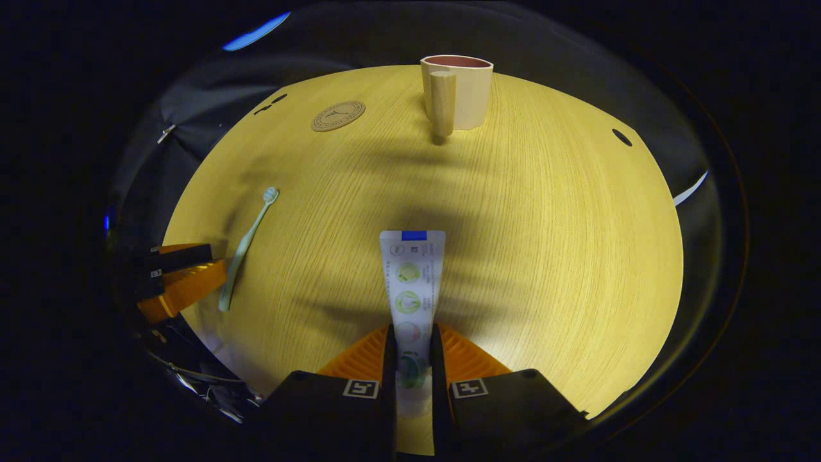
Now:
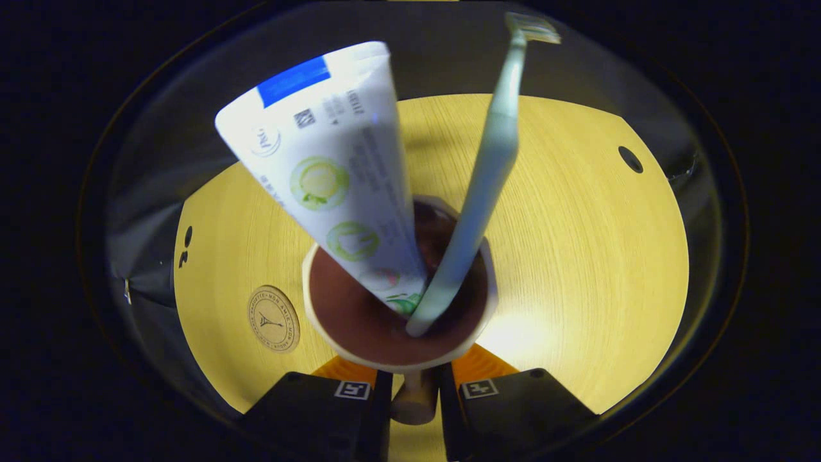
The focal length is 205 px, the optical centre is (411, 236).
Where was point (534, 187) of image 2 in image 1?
[535, 104]
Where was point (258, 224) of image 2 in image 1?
[361, 85]
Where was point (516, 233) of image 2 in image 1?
[517, 110]
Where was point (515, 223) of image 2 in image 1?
[517, 107]
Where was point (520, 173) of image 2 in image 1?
[529, 99]
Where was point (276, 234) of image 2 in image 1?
[374, 87]
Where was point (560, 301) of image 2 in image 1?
[542, 141]
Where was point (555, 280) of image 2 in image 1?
[539, 131]
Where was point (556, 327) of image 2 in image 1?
[539, 151]
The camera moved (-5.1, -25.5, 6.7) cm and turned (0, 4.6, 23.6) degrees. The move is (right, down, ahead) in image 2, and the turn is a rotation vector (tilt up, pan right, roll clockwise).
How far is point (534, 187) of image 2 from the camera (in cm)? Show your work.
Match in image 1: (535, 104)
Lens distortion: too large to triangulate
Depth by eye ≈ 17.5 cm
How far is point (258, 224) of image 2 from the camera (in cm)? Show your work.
Match in image 1: (361, 85)
Lens distortion: too large to triangulate
Depth by eye ≈ 21.9 cm
